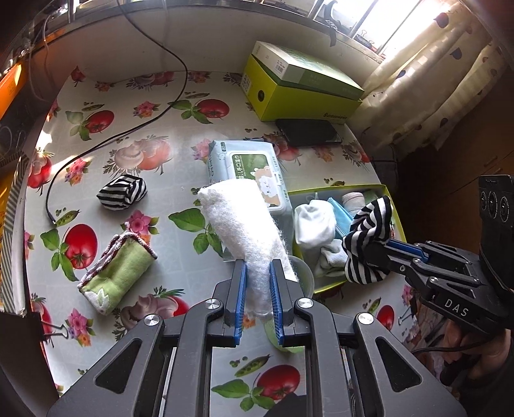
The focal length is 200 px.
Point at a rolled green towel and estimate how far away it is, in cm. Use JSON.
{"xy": [116, 276], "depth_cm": 18.3}
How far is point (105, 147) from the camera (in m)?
0.26
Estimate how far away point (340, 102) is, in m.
0.38
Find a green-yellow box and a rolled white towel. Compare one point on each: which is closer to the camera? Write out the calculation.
Green-yellow box: at (299, 90), depth ≈ 32.0 cm
Rolled white towel: at (244, 225), depth ≈ 12.3 cm
Comparison: 12.3 < 32.0
Closer: rolled white towel
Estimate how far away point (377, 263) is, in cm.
14.3
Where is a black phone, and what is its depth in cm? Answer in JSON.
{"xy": [308, 135], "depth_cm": 39.6}
